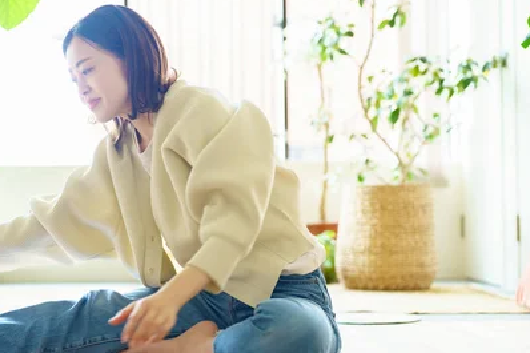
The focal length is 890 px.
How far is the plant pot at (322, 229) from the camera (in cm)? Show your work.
Endpoints: (308, 229), (337, 227)
Actual size ≈ 14.4 cm
Apparent size = √((337 - 308)² + (229 - 227)²) = 29 px
Depth = focal length · actual size / apparent size = 890 · 14.4 / 29 = 441.9 cm
